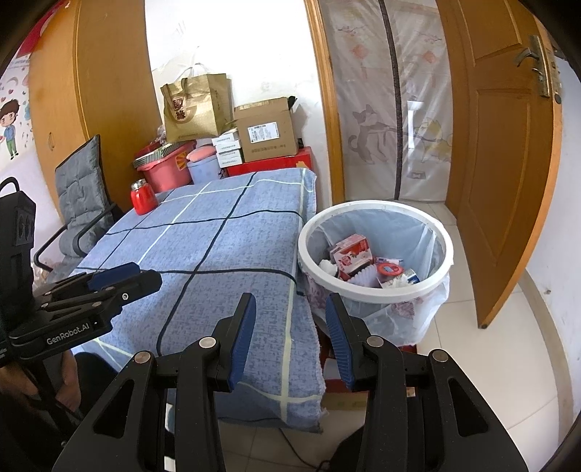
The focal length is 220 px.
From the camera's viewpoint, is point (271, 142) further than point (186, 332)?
Yes

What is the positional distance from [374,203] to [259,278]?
0.879ft

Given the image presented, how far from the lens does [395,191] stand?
1380mm

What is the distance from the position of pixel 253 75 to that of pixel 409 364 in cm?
120.3

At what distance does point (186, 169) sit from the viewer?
1.048 meters

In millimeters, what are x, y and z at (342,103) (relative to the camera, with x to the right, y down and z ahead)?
(320, -823, 1091)

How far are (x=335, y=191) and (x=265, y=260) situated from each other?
3.156 ft

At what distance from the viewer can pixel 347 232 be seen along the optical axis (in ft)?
1.408

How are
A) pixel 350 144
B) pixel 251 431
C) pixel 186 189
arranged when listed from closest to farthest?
pixel 251 431, pixel 186 189, pixel 350 144

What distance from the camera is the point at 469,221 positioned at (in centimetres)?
87.4

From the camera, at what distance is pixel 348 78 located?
39.06 inches

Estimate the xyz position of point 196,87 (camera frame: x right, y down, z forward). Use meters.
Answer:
(-0.387, -0.668, 0.721)

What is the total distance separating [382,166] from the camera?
1.293 metres

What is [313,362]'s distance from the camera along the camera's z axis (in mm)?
220

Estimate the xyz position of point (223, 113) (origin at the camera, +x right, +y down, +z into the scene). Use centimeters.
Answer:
(-30.2, -61.1, 88.9)

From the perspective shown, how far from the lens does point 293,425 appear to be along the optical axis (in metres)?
0.215

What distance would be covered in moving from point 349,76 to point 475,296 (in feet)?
4.280

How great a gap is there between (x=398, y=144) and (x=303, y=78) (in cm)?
72.1

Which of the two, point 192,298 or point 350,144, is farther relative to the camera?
point 350,144

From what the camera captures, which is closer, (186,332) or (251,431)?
(186,332)

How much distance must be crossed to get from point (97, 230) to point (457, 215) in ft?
5.945

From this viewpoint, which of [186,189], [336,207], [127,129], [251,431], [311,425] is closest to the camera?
[311,425]

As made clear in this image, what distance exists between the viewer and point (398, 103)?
1.018 m
